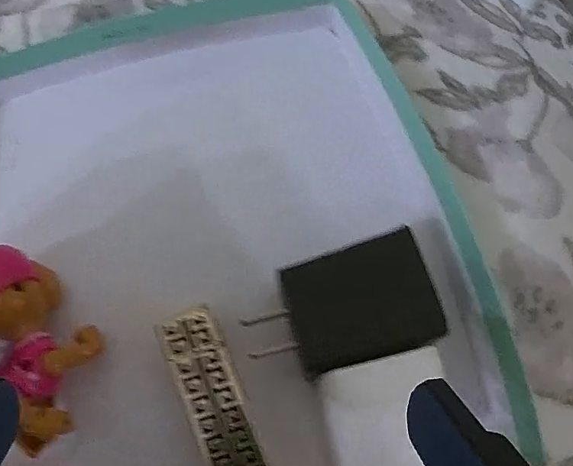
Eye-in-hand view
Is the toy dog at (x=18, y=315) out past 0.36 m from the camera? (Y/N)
N
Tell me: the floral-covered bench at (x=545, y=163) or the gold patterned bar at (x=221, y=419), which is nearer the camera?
gold patterned bar
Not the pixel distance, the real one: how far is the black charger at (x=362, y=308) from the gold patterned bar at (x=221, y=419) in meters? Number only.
0.059
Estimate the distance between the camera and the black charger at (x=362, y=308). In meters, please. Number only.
0.153
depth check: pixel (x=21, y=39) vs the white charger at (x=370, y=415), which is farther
pixel (x=21, y=39)
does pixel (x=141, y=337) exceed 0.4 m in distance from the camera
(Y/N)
N
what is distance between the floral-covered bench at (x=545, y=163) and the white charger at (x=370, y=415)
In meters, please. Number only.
0.167
